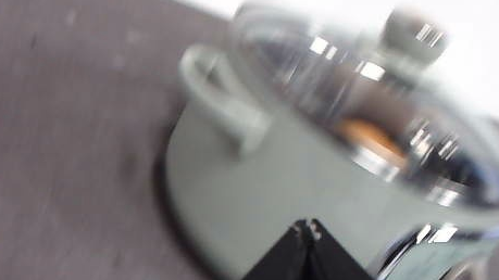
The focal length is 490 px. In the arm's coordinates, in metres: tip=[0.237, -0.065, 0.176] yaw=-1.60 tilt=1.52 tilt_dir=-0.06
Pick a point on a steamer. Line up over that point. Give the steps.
Steamer: pixel (310, 201)
Going straight down, the gripper lands: below the image
Offset right in the image ≈ 0.030 m
Offset up in the image ≈ 0.121 m
Image right, in the arm's axes = (cos(yaw), sin(yaw)) = (cos(-1.60), sin(-1.60)) = (-0.029, -1.000)
Image up, in the arm's axes = (-sin(yaw), cos(yaw)) = (1.000, -0.029)
Move = offset right × image right + offset up × image up = 0.030 × (-0.029, -1.000) + 0.121 × (1.000, -0.029) = (0.120, -0.034) m
Goal = tip + move = (0.237, -0.065) + (0.120, -0.034) = (0.357, -0.099) m
Length of the move = √(0.120² + (-0.034)²) = 0.125 m
Lined up before moving (within 0.02 m)? 0.125 ≥ 0.02, so no
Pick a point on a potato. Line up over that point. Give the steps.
Potato: pixel (370, 132)
Going straight down, the gripper lands: below the image
Offset right in the image ≈ 0.082 m
Offset up in the image ≈ 0.251 m
Image right, in the arm's axes = (cos(yaw), sin(yaw)) = (cos(-1.60), sin(-1.60)) = (-0.029, -1.000)
Image up, in the arm's axes = (-sin(yaw), cos(yaw)) = (1.000, -0.029)
Move = offset right × image right + offset up × image up = 0.082 × (-0.029, -1.000) + 0.251 × (1.000, -0.029) = (0.249, -0.089) m
Goal = tip + move = (0.237, -0.065) + (0.249, -0.089) = (0.486, -0.154) m
Length of the move = √(0.249² + (-0.089)²) = 0.264 m
Lined up before moving (within 0.02 m)? 0.264 ≥ 0.02, so no
